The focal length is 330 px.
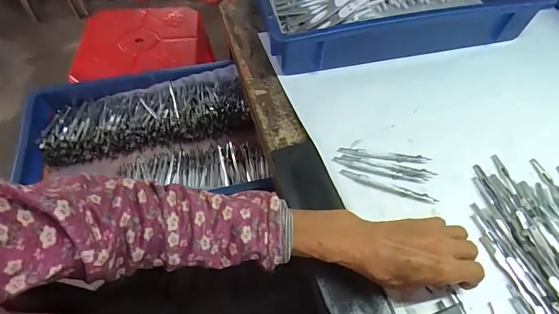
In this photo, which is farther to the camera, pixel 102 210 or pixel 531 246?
pixel 531 246

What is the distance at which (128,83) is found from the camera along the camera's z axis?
0.669 meters

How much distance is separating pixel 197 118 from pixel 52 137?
0.252m

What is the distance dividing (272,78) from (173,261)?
0.982 ft

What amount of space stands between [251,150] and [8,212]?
426mm

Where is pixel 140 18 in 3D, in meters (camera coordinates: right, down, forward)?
(-0.419, -0.418, 1.004)

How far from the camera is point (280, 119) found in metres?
0.438

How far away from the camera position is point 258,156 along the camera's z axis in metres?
0.618

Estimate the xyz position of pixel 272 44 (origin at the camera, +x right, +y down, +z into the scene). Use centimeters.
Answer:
(-0.9, -16.1, 47.8)

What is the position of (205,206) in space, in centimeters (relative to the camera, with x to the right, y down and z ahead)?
(-6.5, 4.3, 29.1)

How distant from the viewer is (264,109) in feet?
1.483

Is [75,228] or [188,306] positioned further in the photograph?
[188,306]

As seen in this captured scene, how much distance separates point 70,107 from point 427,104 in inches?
25.45

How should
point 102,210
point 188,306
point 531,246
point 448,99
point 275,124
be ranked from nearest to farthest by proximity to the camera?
point 102,210 < point 531,246 < point 188,306 < point 275,124 < point 448,99

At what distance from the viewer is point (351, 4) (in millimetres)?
433

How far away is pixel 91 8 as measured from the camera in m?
2.285

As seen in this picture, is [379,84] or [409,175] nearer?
[409,175]

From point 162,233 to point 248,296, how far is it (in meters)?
0.167

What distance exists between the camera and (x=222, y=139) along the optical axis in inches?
25.58

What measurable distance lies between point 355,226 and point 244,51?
13.83 inches

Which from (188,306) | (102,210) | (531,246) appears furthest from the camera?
(188,306)

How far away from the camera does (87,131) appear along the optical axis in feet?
1.981

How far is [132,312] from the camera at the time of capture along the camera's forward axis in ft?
1.181
